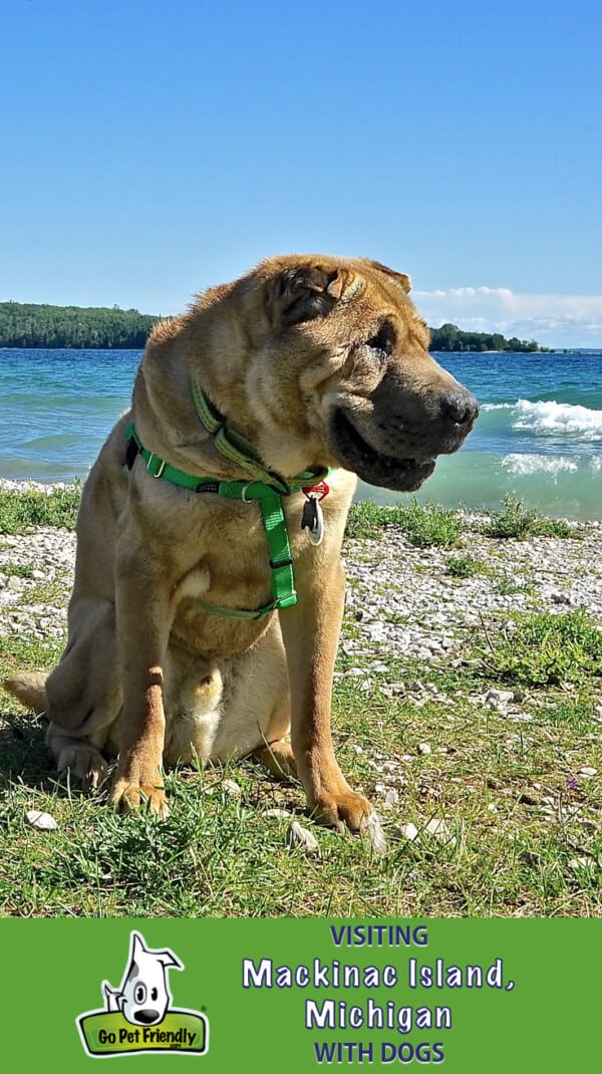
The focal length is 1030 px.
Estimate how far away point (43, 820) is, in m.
3.39
